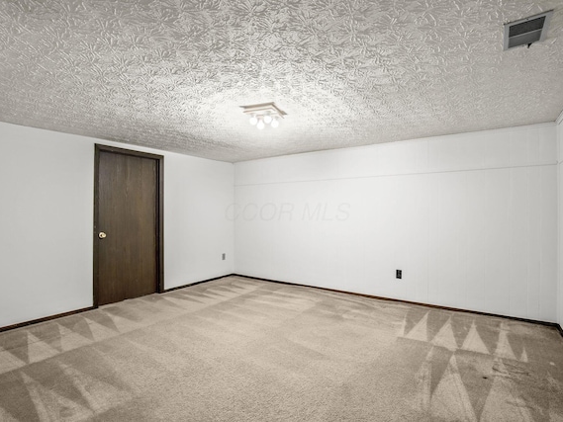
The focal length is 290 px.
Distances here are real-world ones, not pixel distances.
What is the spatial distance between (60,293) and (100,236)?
2.73 feet

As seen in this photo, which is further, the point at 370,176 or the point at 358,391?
the point at 370,176

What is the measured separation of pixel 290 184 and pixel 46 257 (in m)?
3.71

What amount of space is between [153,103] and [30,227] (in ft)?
7.52

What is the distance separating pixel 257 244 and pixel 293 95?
12.4 feet

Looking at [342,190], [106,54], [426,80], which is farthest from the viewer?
[342,190]

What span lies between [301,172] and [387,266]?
2.19 m

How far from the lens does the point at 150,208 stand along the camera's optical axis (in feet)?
15.9

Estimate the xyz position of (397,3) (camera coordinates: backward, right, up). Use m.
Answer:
(-1.42, 0.56, 1.01)

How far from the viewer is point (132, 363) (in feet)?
8.51

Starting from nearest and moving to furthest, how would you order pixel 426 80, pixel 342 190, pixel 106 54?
pixel 106 54
pixel 426 80
pixel 342 190

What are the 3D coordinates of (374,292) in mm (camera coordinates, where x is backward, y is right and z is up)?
(-4519, 1442, -1252)

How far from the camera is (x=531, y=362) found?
2.53 metres

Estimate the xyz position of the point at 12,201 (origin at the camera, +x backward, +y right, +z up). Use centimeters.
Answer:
(-344, -308, 11)

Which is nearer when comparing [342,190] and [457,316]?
[457,316]

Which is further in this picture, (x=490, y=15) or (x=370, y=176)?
(x=370, y=176)

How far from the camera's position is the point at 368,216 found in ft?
15.1

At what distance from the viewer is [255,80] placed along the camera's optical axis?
2278mm

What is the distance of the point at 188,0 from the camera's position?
140cm

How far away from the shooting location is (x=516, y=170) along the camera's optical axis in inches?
138

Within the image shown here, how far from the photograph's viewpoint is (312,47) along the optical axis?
5.94 ft

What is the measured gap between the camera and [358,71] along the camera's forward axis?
214cm

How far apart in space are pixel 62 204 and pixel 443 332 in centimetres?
484
